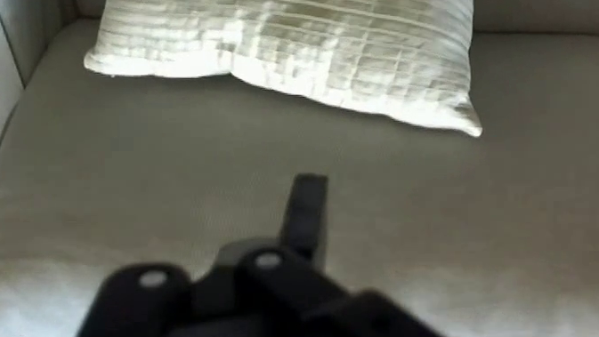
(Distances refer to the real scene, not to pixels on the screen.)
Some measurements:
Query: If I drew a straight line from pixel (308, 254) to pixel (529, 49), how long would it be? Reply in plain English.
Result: That's roughly 0.775 m.
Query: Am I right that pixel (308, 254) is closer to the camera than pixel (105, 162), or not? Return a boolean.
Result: true
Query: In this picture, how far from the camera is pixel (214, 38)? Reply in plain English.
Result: That's 0.664 m.
